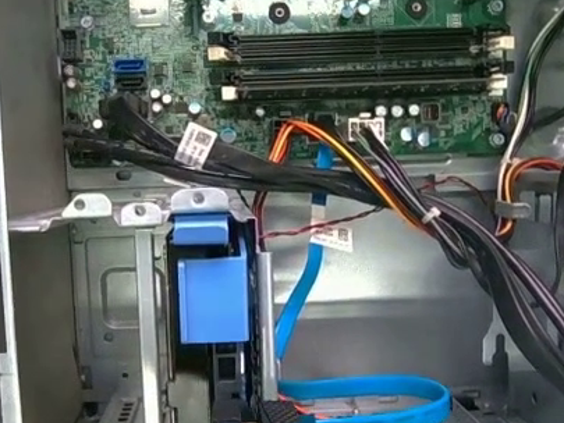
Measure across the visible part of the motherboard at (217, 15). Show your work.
Real span ~ 24.5 cm
Opposite edges: (59, 15), (506, 15)
Span in pixels = 506 - 59 = 447 px
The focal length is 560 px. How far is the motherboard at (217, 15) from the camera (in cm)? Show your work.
Depth = focal length * real span / span in pixels = 560 * 24.5 / 447 = 30.7 cm
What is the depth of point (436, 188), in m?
0.315
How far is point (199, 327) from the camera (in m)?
0.170
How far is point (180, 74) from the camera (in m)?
0.303
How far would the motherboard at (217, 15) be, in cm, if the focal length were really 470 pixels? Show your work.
Depth = focal length * real span / span in pixels = 470 * 24.5 / 447 = 25.8 cm
